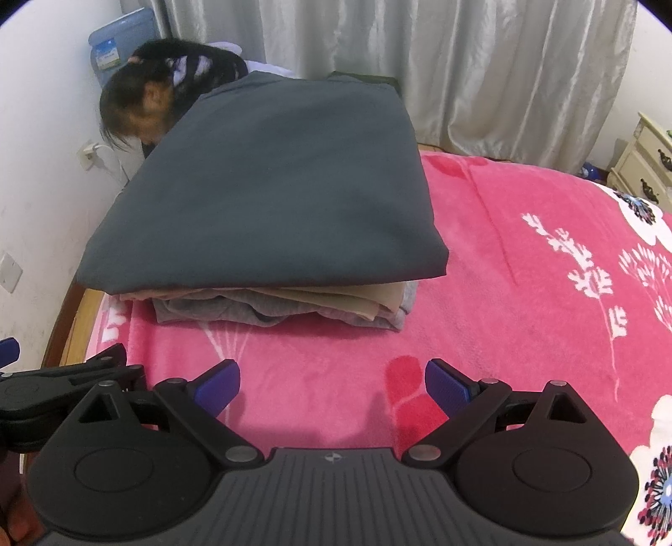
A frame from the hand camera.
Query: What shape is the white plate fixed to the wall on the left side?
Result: It is roughly square.
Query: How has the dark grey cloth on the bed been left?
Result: Folded and stacked on top
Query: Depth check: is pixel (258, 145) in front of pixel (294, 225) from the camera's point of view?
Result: no
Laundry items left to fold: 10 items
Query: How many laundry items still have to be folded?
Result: 10 items
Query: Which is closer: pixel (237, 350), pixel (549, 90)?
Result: I'd say pixel (237, 350).
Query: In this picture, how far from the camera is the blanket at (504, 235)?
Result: The depth is 0.293 metres.
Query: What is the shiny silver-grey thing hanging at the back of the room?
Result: A curtain
